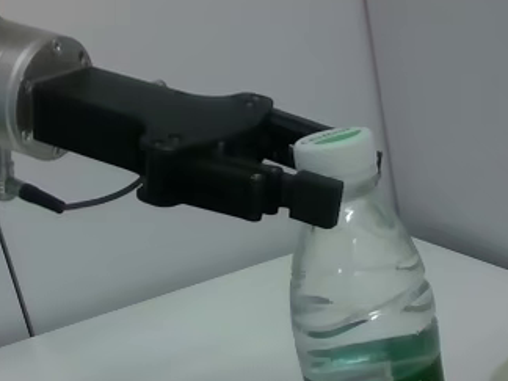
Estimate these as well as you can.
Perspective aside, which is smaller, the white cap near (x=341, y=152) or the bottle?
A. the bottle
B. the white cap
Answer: B. the white cap
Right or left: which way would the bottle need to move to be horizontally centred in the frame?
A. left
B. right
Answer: A. left
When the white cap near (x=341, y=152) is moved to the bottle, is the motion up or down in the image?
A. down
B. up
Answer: A. down
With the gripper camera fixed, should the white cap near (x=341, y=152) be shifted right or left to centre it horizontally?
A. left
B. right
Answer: A. left
